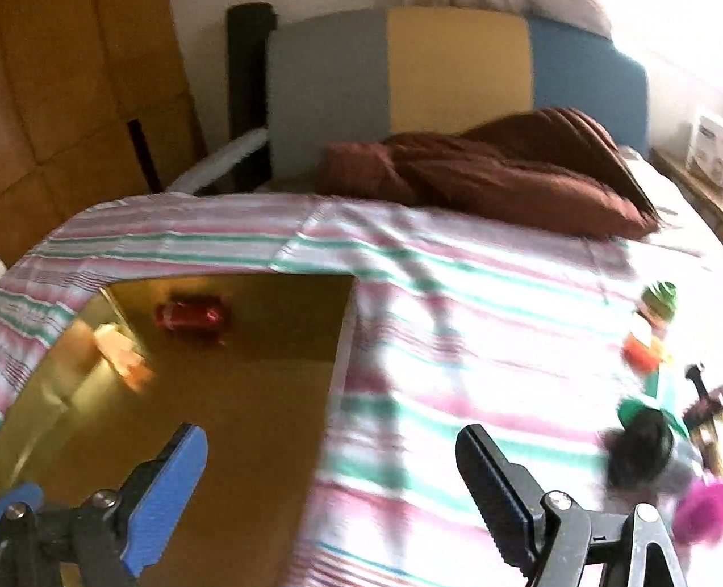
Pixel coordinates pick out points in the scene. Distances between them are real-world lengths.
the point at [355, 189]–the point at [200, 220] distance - 23.2cm.
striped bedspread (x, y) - [447, 330]
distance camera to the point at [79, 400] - 23.6cm.
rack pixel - Can't see any rack.
